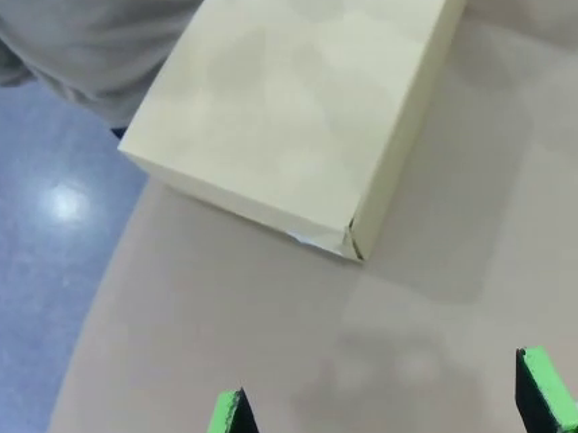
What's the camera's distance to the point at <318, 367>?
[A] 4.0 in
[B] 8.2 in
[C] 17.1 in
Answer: C
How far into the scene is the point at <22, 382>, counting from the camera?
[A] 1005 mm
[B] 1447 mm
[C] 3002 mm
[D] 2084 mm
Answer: B
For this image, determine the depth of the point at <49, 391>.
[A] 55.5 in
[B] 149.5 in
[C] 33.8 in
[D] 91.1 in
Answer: A
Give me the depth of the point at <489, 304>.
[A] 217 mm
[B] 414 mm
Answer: B
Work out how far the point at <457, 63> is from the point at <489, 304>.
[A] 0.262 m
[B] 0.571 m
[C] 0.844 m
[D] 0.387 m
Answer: A
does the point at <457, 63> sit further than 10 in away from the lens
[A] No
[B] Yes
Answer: B
